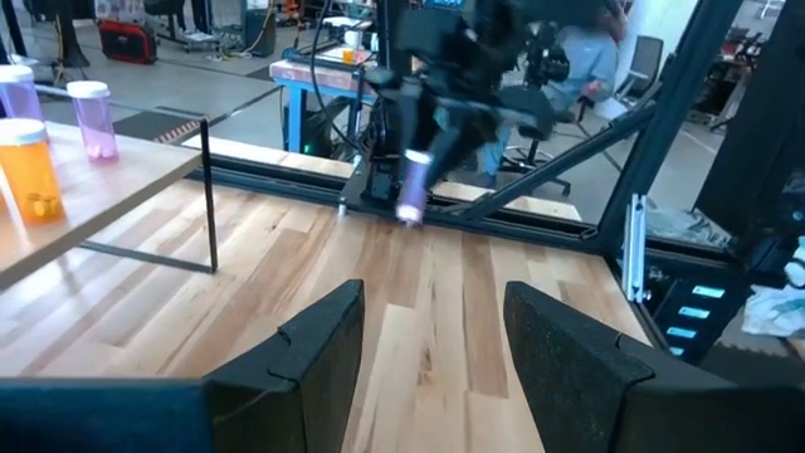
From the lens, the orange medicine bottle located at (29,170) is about 25.2 centimetres away.
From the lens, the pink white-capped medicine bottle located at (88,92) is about 32.9 centimetres away.
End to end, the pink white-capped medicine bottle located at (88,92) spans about 6.5 centimetres.
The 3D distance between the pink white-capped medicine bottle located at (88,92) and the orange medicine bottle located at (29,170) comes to 10.9 centimetres.
